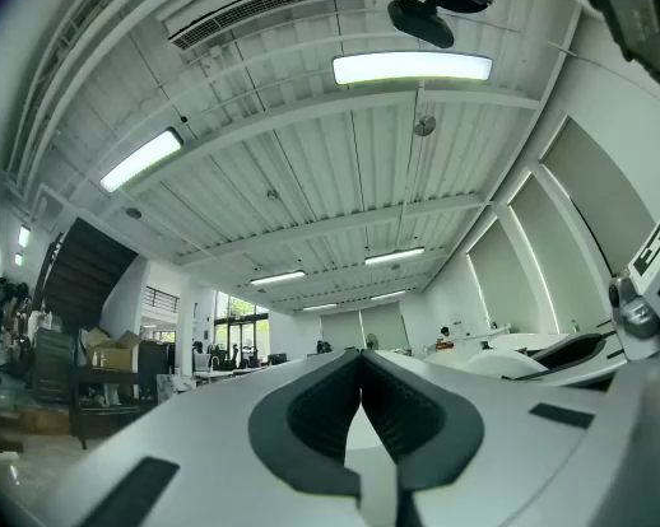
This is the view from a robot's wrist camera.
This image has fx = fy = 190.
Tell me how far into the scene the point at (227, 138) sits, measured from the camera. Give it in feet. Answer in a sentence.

The camera depth at the point at (227, 138) is 5 ft.

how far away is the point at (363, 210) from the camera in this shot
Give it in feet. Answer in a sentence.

The point at (363, 210) is at a depth of 9 ft.

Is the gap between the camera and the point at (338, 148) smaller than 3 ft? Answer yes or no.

no

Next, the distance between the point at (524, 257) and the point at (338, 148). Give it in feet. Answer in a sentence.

The distance separating the point at (524, 257) and the point at (338, 148) is roughly 10 ft.

